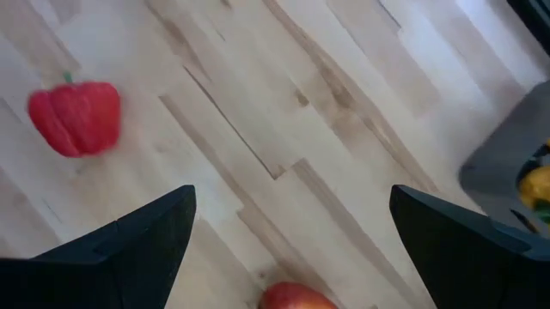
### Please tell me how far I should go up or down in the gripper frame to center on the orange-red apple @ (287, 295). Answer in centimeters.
17 cm down

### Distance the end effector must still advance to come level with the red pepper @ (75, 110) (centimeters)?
Approximately 15 cm

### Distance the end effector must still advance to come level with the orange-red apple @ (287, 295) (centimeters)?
Approximately 11 cm

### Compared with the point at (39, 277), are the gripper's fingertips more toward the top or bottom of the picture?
Top

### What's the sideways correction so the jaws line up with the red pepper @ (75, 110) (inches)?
8 in to the left

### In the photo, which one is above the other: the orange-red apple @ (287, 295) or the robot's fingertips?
The robot's fingertips

